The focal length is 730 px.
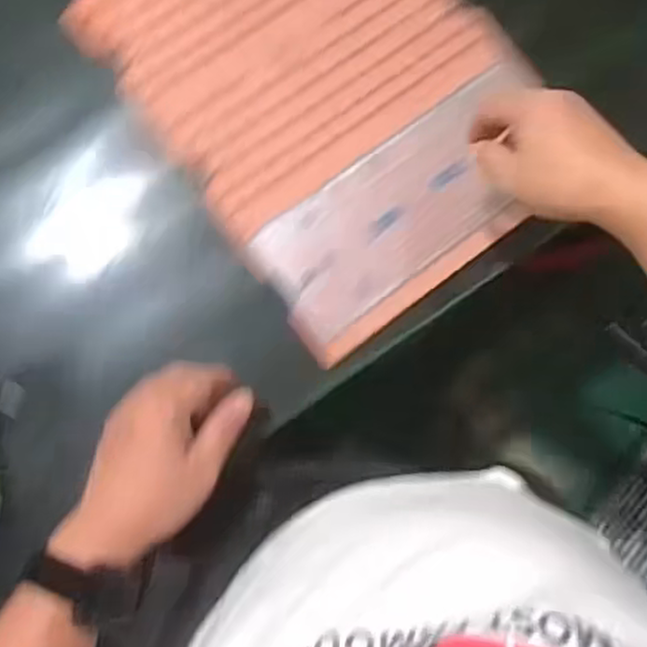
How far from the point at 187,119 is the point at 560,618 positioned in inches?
18.12

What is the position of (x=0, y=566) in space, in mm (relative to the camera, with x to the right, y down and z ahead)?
(-240, 178, 549)

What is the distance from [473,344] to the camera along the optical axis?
126.9cm

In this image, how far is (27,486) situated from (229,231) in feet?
0.825

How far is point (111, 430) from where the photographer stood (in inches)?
17.87

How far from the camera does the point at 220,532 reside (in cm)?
50.9

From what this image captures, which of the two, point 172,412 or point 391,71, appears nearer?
point 172,412

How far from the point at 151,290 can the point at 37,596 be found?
0.843 feet

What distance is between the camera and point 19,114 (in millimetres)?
604

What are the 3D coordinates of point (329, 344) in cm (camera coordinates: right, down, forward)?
(0.4, 1.6, 59.7)

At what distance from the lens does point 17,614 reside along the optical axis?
1.297ft

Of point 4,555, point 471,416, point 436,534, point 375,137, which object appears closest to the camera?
point 436,534

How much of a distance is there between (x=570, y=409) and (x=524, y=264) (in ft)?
0.830

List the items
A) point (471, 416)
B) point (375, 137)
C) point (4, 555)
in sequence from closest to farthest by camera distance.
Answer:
point (4, 555) → point (375, 137) → point (471, 416)

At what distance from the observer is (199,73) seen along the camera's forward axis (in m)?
0.602

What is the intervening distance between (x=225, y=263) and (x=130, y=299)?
0.082m

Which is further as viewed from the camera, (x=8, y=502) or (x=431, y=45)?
(x=431, y=45)

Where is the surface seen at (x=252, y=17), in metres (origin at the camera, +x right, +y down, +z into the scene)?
(-0.061, -0.265, 0.607)

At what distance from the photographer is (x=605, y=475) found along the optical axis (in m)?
1.214

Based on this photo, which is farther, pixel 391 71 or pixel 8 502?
pixel 391 71

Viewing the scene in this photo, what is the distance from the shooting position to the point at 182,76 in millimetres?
600

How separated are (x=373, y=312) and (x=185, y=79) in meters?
0.253

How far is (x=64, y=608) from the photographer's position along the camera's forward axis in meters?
0.394
